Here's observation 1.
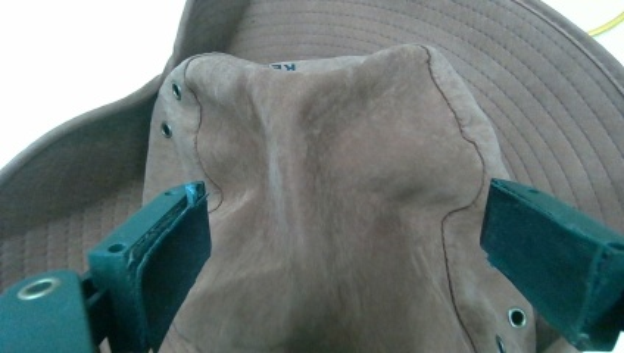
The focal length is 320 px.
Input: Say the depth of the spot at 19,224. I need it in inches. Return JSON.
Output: {"estimate_in": 6.2}
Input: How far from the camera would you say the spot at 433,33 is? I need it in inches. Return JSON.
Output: {"estimate_in": 7.9}
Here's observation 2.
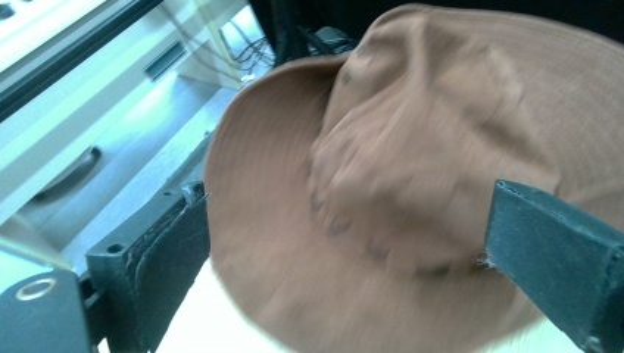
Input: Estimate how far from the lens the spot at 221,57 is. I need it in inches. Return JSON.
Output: {"estimate_in": 63.2}
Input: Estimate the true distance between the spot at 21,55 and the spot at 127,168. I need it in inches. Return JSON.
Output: {"estimate_in": 29.2}
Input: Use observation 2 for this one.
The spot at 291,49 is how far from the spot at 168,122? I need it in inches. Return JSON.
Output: {"estimate_in": 32.4}
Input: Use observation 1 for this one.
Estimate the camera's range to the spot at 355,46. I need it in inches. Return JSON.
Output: {"estimate_in": 8.2}
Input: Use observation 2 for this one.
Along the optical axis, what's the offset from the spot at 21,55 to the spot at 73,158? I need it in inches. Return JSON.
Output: {"estimate_in": 12.5}
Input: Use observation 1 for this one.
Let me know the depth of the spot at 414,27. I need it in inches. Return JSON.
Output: {"estimate_in": 8.0}
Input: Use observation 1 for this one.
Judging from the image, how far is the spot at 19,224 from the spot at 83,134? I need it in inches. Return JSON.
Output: {"estimate_in": 2.1}
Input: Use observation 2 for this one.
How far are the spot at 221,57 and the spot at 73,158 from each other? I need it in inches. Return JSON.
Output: {"estimate_in": 31.7}
